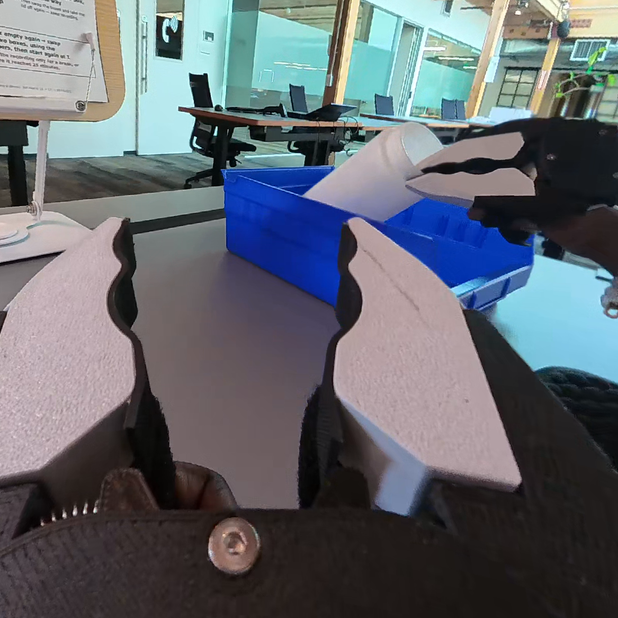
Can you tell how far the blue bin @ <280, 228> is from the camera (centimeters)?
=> Approximately 45 centimeters
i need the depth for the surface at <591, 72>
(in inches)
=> Approximately 209 inches
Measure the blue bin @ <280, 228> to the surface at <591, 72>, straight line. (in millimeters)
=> Approximately 6446 millimeters
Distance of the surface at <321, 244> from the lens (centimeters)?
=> Approximately 42 centimeters
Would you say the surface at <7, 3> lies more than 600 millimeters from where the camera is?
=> Nope
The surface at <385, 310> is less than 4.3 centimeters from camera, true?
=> Nope
